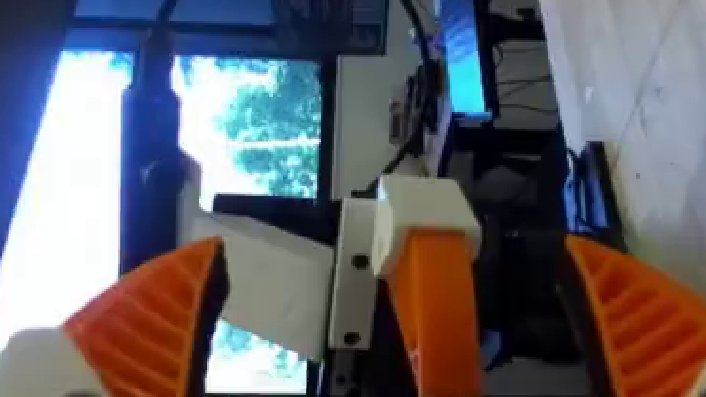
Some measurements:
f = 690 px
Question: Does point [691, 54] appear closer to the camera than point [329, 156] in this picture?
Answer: yes

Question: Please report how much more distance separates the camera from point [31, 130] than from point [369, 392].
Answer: Roughly 2.6 m.

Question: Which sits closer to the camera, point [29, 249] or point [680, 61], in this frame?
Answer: Point [680, 61], by the look of it.

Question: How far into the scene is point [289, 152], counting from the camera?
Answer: About 3.1 m.

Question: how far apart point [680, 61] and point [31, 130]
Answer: I'd say 3.0 m.

